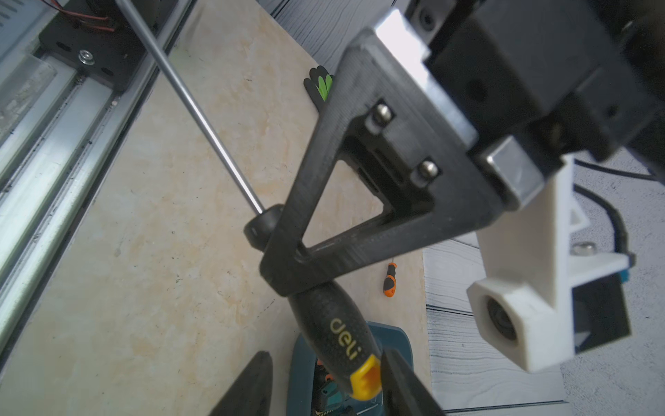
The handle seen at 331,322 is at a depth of 3.5 in.
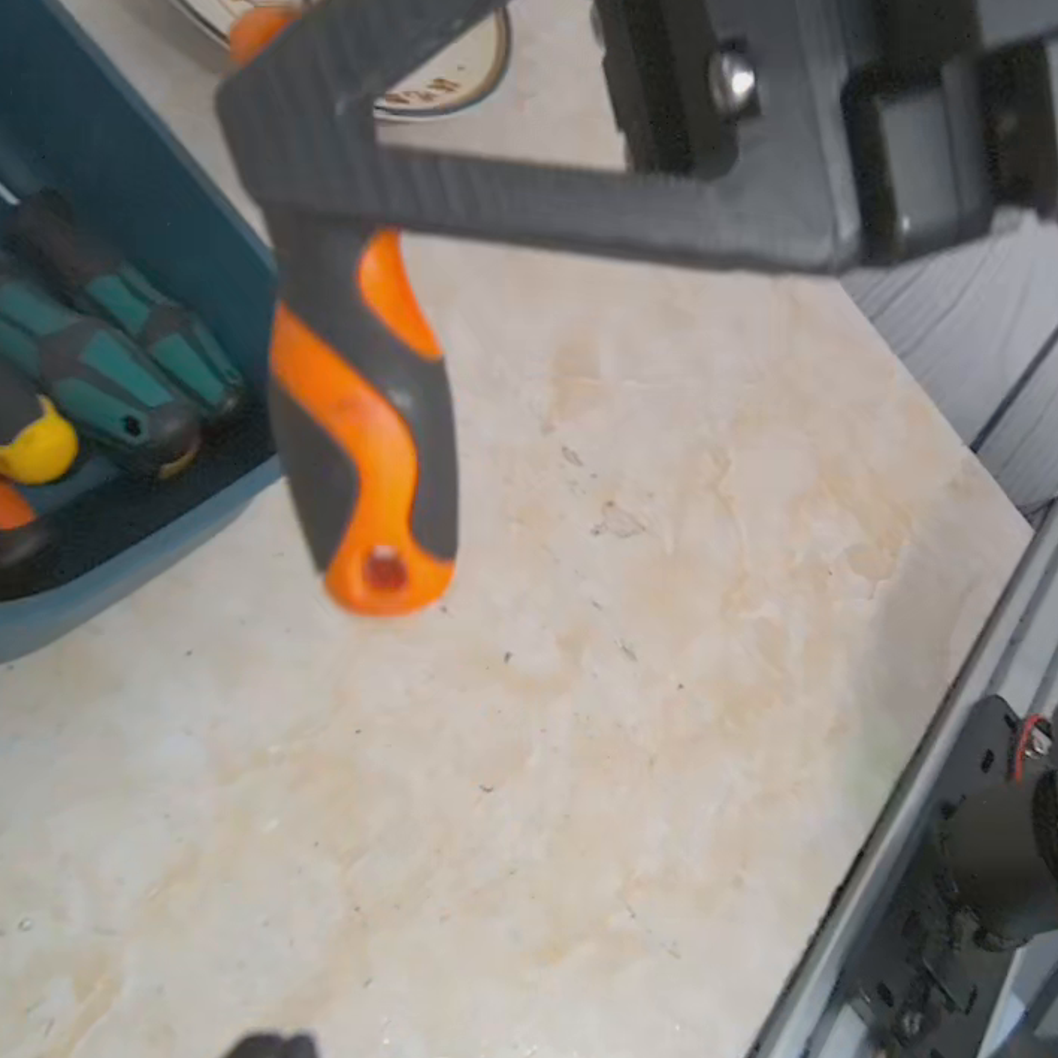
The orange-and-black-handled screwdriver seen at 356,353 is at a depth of 5.1 in.
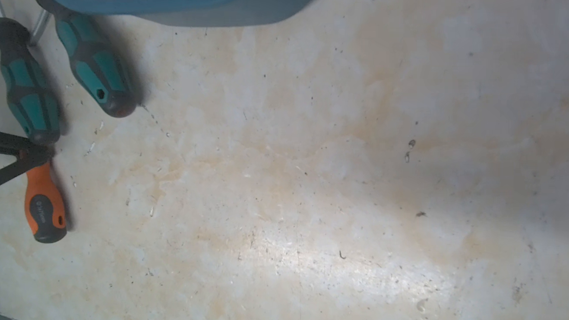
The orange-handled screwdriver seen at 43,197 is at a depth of 9.5 in.
